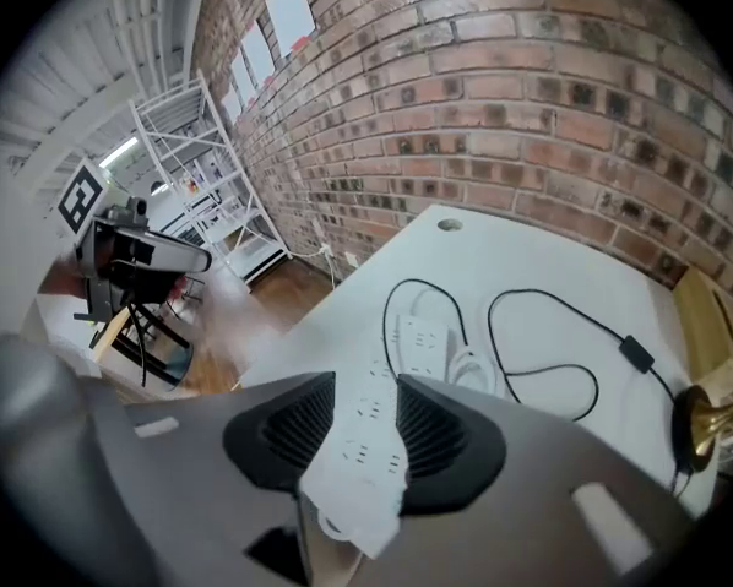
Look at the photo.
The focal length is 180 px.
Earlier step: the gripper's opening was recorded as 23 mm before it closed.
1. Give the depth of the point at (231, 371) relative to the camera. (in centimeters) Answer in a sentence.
The depth is 121.7 centimeters.
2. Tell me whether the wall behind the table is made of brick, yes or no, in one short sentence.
Yes, the wall behind the table is brick.
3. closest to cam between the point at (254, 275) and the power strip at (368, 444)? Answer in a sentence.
I'd say the power strip at (368, 444).
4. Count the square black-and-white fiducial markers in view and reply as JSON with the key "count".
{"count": 1}
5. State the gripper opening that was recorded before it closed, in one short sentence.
The recorded gripper opening was 23 mm.
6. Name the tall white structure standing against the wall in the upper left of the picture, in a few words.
A white metal shelving rack
